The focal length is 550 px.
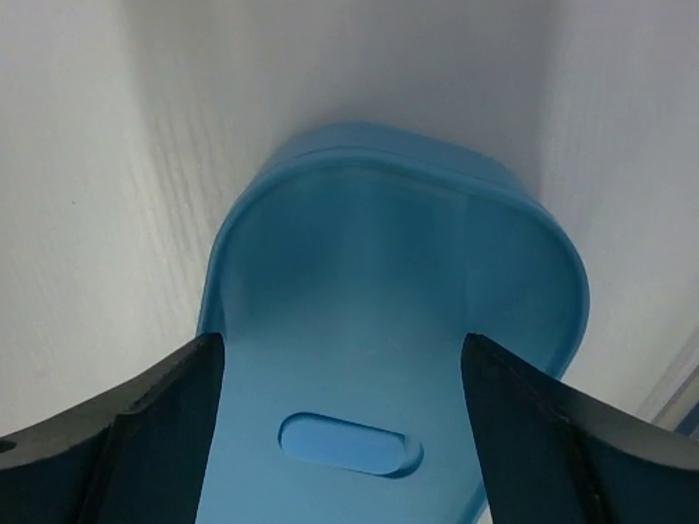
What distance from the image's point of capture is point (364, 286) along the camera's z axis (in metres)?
0.144

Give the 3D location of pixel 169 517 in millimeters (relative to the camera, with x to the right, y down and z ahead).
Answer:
(-35, 50, 104)

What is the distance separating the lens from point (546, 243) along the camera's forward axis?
135 millimetres

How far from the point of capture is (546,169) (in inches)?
6.96

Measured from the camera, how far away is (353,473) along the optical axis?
0.176m

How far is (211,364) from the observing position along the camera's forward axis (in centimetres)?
13.7

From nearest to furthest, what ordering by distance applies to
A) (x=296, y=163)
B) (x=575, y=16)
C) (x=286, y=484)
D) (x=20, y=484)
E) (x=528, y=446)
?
(x=20, y=484), (x=528, y=446), (x=296, y=163), (x=575, y=16), (x=286, y=484)

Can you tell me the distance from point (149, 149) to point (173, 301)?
2.26 inches

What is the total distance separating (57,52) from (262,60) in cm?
6.3

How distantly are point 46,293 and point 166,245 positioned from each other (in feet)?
0.176

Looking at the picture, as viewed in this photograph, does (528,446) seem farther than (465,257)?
No

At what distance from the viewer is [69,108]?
17.3 centimetres

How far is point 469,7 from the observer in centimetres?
15.7

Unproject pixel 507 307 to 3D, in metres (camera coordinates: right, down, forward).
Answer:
(0.042, 0.012, 0.144)

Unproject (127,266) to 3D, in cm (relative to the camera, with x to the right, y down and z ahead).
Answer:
(-8.1, 0.2, 19.8)

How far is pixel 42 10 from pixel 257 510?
172 mm

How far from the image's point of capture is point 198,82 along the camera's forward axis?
0.168 metres

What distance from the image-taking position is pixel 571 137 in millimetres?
172

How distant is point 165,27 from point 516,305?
0.422 feet

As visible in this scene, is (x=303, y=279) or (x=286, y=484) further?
(x=286, y=484)

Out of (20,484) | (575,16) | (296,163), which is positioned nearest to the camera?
(20,484)

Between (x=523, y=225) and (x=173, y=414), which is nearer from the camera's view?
(x=173, y=414)

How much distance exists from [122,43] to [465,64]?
10.3cm
